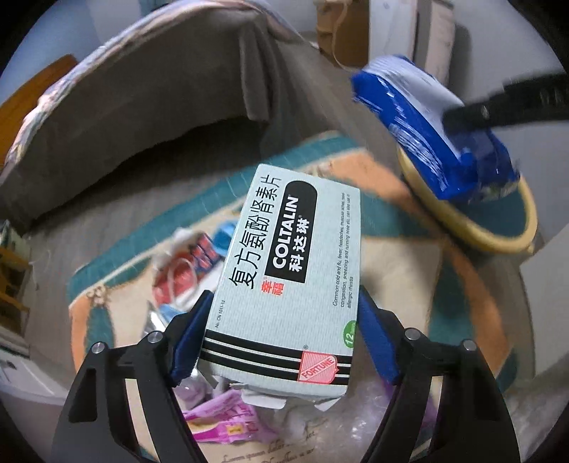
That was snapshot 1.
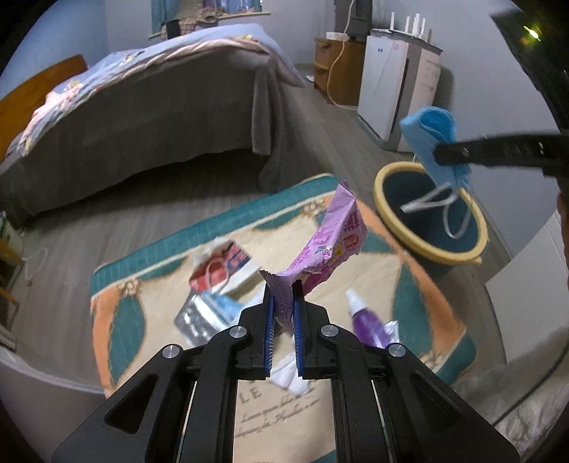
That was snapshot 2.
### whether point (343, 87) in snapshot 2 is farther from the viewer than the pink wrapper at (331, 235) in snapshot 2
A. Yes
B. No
A

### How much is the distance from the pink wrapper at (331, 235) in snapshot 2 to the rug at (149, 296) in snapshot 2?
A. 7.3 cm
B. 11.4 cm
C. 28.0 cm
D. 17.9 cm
C

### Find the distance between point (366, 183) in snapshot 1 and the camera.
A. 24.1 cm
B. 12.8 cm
A

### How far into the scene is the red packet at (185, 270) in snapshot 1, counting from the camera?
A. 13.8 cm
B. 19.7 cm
B

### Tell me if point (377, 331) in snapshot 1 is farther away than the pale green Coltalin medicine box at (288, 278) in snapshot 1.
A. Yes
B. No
B

